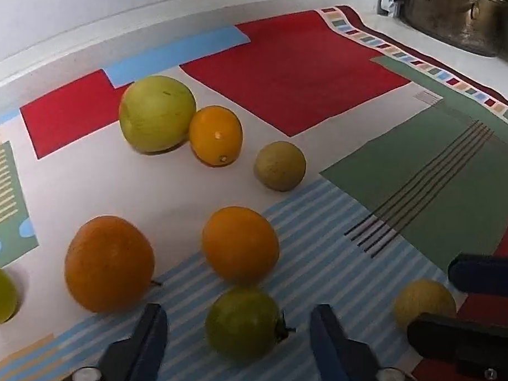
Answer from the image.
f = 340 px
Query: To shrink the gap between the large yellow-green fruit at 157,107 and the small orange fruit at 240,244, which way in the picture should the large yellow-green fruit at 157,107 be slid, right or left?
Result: right
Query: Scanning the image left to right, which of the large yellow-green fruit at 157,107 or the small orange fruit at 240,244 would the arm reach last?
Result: the small orange fruit
